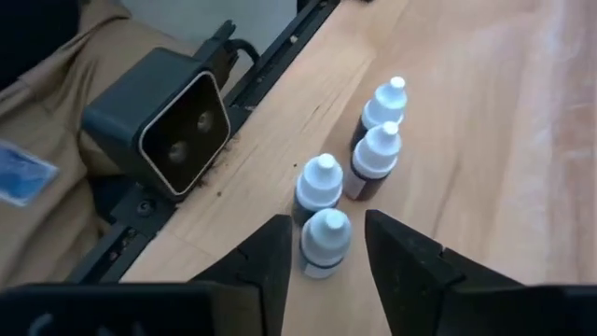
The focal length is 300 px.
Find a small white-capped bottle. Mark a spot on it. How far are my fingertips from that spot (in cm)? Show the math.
Where the fingertips would meet: at (330, 221), depth ≈ 10.9 cm
Small white-capped bottle: at (318, 190), depth ≈ 10.7 cm
Ahead = object depth - fingertip depth = 10.7 - 10.9 = -0.2 cm
Right of the fingertips ≈ -0.4 cm
Down from the fingertips ≈ -1.1 cm
Distance = √(ahead² + right² + down²) = √((-0.2)² + (-0.4)² + (-1.1)²) = 1.2 cm
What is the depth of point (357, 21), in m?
0.220
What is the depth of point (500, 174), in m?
0.163
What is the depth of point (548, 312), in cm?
3.6
